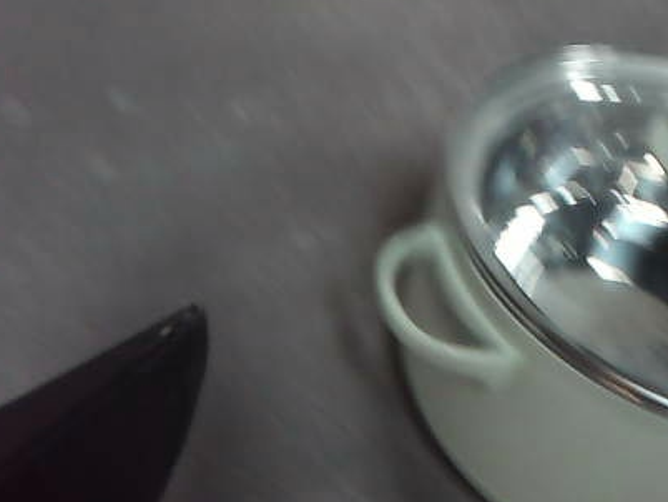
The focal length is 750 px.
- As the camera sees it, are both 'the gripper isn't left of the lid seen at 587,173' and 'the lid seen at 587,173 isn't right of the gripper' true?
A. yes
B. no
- B
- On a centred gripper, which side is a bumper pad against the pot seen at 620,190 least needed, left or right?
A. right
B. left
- B
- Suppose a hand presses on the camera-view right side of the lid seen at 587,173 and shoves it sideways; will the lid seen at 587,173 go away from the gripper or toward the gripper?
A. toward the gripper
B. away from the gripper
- A
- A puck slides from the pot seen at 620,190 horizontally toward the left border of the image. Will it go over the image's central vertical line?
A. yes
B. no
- A
